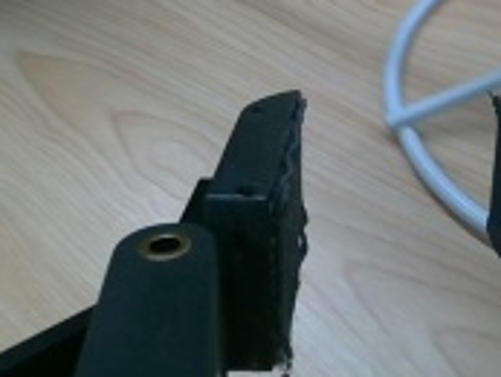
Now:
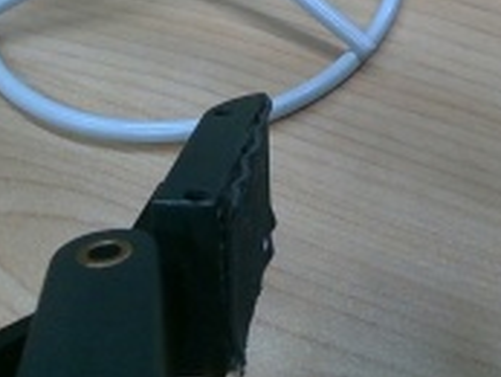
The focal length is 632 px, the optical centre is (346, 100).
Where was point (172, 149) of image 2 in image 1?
out of view
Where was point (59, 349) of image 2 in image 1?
on the gripper
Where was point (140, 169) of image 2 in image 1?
out of view
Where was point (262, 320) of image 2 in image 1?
out of view
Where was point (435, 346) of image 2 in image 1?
out of view
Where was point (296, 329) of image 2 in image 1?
out of view
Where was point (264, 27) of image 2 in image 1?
out of view
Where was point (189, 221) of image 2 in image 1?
on the gripper
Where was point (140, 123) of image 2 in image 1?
out of view
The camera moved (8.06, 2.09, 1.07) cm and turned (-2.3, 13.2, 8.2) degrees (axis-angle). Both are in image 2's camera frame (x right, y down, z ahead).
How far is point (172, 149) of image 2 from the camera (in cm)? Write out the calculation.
Same point in image 1: out of view, so can't triangulate
Depth ≈ 16.0 cm
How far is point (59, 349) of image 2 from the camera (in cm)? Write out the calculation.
Same point in image 1: it moves with the camera, so can't triangulate
Depth ≈ 5.3 cm
